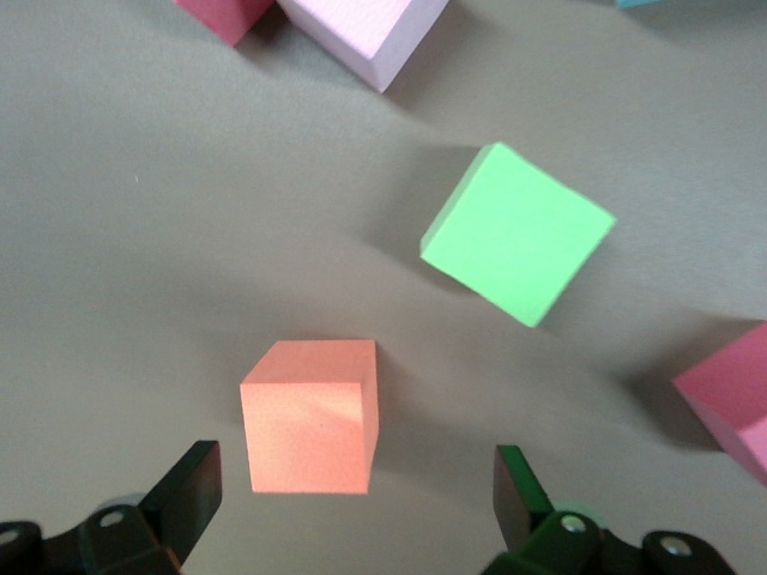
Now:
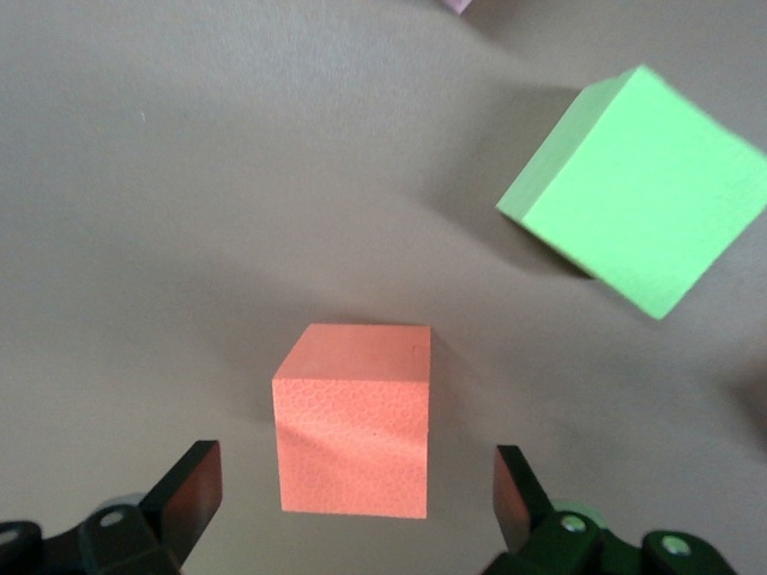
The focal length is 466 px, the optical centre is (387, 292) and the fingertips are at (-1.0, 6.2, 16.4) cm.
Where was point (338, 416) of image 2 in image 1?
[293, 412]
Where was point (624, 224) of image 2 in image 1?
[498, 257]
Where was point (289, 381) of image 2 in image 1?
[253, 385]
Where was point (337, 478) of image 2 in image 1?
[294, 463]
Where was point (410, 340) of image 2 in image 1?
[356, 351]
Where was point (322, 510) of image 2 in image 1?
[284, 490]
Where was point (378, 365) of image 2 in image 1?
[325, 371]
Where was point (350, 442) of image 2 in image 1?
[303, 433]
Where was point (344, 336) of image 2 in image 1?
[302, 349]
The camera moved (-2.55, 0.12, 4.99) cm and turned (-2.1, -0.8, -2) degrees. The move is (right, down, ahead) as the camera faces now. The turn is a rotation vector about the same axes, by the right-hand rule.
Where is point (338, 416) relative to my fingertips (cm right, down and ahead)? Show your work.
In image 1: (293, 412)
Lens distortion: small
Without the rotation = (293, 412) rotated by (2.1, 0.8, 2) degrees = (297, 390)
Disparity in x = 297 − 338 = -41 px
Pixels from centre = 297 − 387 = -90 px
Depth = (focal length × move right − pixels from centre × move ahead) ÷ disparity = (466 × (-2.55) − (-90) × 4.99) ÷ (-41) = (-1188.3 − (-449.1)) ÷ (-41) = -739.2 ÷ (-41) = 18.0 cm
Right of the camera = (x − centre x) × depth ÷ focal length = (338 − 387) × 18.0 ÷ 466 = -1.9 cm
Down from the camera = (y − centre y) × depth ÷ focal length = (416 − 292) × 18.0 ÷ 466 = 4.8 cm
From the fingertips = (right, down, depth) − fingertips = (-1.9, 4.8, 18.0) − (-1.0, 6.2, 16.4) = (-0.9, -1.4, 1.6) cm
If I closed now, would that point be between the fingertips? no
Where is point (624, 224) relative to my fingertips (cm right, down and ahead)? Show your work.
In image 1: (498, 257)
Lens distortion: small
Without the rotation = (498, 257) rotated by (2.1, 0.8, 2) degrees = (507, 244)
Disparity in x = 507 − 624 = -117 px
Pixels from centre = 507 − 387 = 120 px
Depth = (focal length × move right − pixels from centre × move ahead) ÷ disparity = (466 × (-2.55) − 120 × 4.99) ÷ (-117) = (-1188.3 − 598.8) ÷ (-117) = -1787.1 ÷ (-117) = 15.3 cm
Right of the camera = (x − centre x) × depth ÷ focal length = (624 − 387) × 15.3 ÷ 466 = 7.8 cm
Down from the camera = (y − centre y) × depth ÷ focal length = (224 − 292) × 15.3 ÷ 466 = -2.2 cm
From the fingertips = (right, down, depth) − fingertips = (7.8, -2.2, 15.3) − (-1.0, 6.2, 16.4) = (8.8, -8.4, -1.1) cm
If I closed now, would that point be between the fingertips? no
